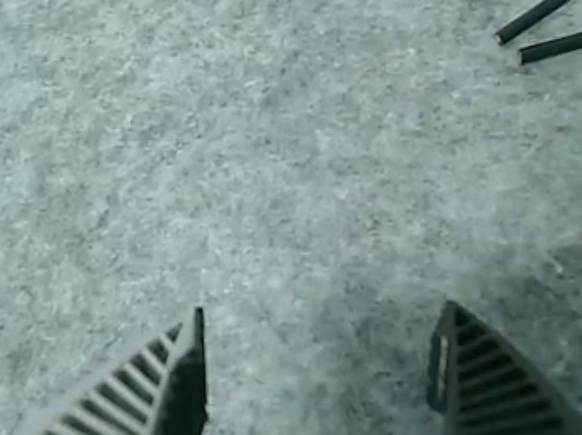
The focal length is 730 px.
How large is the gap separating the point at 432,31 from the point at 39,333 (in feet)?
0.454

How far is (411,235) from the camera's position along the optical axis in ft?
0.609

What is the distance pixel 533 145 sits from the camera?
187mm

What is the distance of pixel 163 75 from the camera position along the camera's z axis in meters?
0.228

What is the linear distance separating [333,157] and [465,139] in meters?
0.035

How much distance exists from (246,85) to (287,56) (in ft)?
0.049

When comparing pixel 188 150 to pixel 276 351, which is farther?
pixel 188 150

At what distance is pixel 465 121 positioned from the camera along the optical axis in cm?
19.5

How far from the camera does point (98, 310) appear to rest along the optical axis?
0.199 meters

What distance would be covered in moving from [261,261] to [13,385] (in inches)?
2.93

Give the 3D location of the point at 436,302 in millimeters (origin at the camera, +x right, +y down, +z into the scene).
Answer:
(35, 20, 177)

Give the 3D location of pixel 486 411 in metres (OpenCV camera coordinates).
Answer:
(0.025, 0.025, 0.096)

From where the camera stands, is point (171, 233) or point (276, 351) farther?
point (171, 233)

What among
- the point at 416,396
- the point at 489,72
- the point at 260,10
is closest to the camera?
the point at 416,396

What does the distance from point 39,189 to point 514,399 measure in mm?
166

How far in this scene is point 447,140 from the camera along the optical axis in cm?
19.4

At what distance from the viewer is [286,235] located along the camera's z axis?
0.194m

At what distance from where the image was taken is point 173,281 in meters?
0.197

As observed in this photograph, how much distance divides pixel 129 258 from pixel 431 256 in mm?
82

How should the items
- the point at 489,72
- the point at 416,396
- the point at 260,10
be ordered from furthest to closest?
the point at 260,10 → the point at 489,72 → the point at 416,396

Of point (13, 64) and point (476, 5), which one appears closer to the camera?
point (476, 5)

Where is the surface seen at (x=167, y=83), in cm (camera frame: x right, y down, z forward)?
(-3.8, -4.1, 22.6)

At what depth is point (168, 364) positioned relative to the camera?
0.110m
